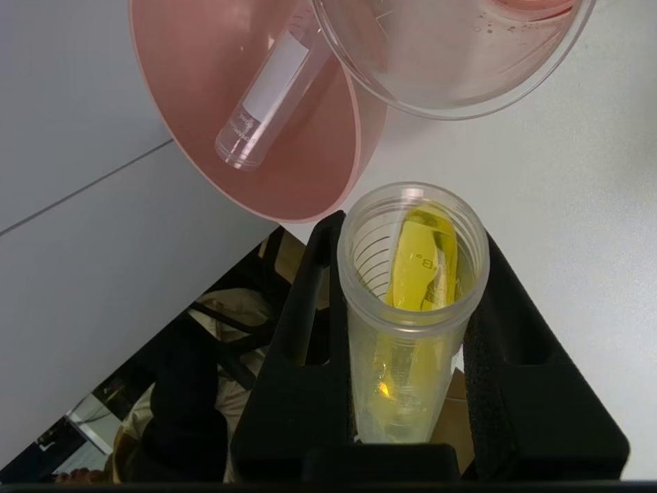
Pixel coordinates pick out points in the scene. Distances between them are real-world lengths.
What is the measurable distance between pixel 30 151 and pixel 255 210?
174mm

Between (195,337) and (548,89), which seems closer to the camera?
(548,89)

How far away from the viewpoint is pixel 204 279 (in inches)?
29.61

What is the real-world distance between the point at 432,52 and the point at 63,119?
0.853ft

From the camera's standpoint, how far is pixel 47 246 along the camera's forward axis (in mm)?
397

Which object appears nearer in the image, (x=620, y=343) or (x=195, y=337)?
(x=620, y=343)

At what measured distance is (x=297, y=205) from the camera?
10.40 inches

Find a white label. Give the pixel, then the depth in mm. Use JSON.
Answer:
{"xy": [268, 95], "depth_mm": 244}

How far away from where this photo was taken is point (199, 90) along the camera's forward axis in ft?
0.93

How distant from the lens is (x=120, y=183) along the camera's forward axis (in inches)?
16.64

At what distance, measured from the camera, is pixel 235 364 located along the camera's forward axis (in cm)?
96.2

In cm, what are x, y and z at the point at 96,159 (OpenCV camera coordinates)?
(-18.9, -7.2, 37.8)

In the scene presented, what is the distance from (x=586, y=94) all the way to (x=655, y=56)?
30mm

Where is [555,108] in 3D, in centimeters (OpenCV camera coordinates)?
(11.2, -6.8, 21.0)

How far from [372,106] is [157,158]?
306mm

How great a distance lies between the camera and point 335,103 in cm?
27.6

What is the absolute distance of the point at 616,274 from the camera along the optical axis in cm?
24.2

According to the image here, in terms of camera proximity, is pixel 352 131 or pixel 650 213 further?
pixel 352 131
